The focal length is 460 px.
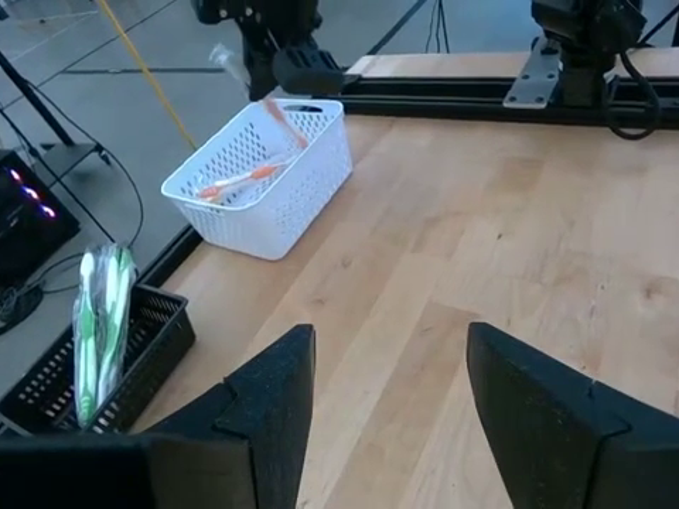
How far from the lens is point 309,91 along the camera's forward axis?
377 mm

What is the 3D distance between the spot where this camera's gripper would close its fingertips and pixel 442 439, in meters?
0.25

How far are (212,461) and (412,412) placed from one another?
1.036 ft

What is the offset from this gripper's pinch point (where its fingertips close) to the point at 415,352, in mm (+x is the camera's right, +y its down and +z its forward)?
(51, 61, 267)

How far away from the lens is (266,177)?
0.55 m

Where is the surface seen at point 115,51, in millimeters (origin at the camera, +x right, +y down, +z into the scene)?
(-2156, -1954, 4426)

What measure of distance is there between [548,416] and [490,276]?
0.35 meters

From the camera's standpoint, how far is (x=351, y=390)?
367 mm

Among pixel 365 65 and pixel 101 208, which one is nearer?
pixel 365 65

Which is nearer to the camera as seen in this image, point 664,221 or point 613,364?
point 613,364

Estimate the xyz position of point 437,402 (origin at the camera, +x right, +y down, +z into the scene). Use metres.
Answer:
(0.074, 0.111, 0.340)

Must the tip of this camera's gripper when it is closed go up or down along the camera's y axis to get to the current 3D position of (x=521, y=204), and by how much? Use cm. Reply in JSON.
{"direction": "up", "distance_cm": 7.1}

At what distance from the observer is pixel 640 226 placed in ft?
1.30

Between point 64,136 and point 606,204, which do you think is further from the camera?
point 64,136

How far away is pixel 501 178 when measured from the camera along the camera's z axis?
0.49 metres

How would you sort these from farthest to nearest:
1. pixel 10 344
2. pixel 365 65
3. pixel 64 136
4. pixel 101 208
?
pixel 64 136 → pixel 101 208 → pixel 10 344 → pixel 365 65

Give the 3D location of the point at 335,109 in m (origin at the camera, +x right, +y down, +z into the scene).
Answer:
(-0.004, -0.167, 0.530)

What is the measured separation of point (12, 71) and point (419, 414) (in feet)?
10.47

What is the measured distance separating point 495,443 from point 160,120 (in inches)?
129.88

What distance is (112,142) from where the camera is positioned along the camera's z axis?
2.99m

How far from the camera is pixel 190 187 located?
1.738 feet

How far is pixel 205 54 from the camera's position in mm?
3680

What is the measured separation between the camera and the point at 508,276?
0.40 m

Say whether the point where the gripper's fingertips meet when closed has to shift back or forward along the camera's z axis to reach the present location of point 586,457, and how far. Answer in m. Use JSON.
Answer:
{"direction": "back", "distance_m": 0.049}

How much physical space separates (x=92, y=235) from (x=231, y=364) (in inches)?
84.80

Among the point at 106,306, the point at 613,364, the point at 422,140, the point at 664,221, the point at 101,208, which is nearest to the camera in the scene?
the point at 613,364
